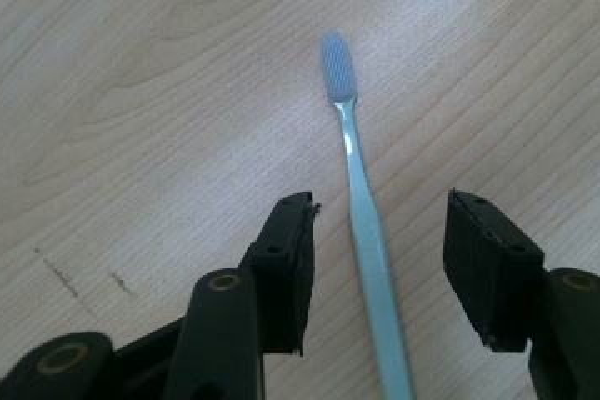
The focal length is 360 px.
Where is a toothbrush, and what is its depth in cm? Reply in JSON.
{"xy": [369, 240], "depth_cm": 15.6}
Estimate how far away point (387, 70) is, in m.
0.155
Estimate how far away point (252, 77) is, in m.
0.158
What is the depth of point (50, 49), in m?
0.160
